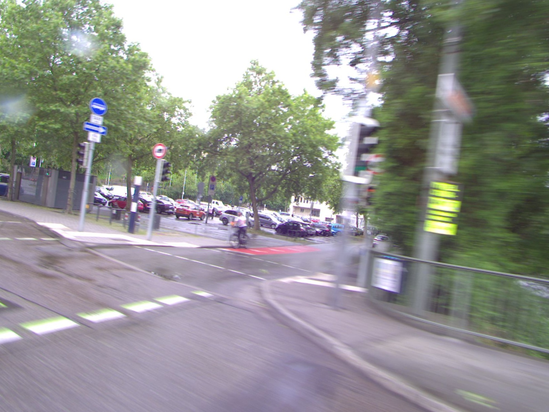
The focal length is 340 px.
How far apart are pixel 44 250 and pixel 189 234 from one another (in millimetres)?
13310

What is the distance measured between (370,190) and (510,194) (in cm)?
312

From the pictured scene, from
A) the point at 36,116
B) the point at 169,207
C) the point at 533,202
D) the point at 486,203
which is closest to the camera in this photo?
the point at 486,203

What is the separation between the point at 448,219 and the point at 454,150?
1155 mm

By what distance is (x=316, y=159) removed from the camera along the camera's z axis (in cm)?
3044

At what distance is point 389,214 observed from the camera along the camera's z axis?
9.40 m

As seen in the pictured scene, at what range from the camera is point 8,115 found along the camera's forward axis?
1864 cm

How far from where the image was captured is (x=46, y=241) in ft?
31.0

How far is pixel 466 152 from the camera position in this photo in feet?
21.2

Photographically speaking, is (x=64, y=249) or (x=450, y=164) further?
(x=64, y=249)

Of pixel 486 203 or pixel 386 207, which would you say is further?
pixel 386 207

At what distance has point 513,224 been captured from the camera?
8.87 m

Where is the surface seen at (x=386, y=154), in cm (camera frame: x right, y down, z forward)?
(278, -122, 865)

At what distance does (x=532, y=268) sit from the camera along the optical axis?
22.8 ft

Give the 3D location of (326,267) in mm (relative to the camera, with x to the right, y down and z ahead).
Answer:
(2303, 2659, 15361)

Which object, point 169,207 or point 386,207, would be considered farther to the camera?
point 169,207

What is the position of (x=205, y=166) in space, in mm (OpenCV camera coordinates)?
(-5827, -3221, 28206)

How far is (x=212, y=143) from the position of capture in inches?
1069

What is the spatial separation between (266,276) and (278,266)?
9.96 feet

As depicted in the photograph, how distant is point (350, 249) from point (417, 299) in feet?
4.46

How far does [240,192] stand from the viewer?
35167 mm

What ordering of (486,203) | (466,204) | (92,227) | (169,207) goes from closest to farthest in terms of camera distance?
(486,203) → (466,204) → (92,227) → (169,207)

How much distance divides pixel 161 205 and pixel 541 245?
3744 cm
